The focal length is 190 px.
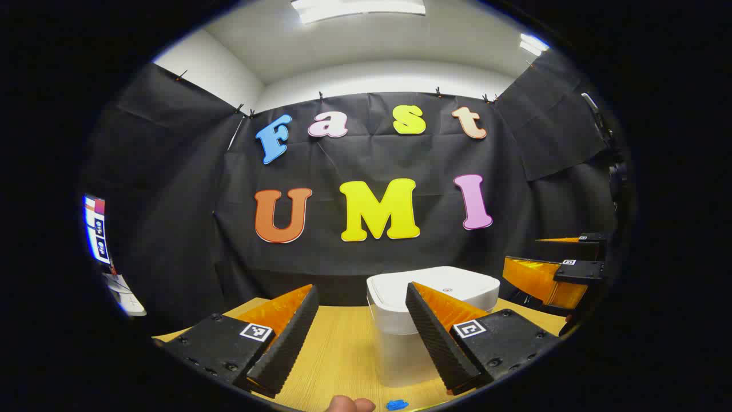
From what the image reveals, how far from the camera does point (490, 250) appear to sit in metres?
0.70

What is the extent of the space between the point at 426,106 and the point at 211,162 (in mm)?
1246

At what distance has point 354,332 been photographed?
451 millimetres

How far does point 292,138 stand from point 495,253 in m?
1.22

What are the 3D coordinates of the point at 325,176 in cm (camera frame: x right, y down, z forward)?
(-17.1, -17.5, 80.3)

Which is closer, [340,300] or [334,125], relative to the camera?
[340,300]

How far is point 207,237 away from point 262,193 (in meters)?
0.38

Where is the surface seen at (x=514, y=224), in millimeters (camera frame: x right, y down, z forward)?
(735, 78, 659)

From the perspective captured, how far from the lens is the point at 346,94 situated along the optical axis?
3.080 feet

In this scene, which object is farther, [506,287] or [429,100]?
[429,100]

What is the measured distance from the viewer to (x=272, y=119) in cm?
89.0

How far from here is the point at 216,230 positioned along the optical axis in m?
0.67

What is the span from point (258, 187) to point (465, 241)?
1013 millimetres

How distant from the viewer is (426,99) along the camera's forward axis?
2.877 feet

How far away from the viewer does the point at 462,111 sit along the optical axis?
82.1 centimetres

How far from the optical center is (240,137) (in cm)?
82.3
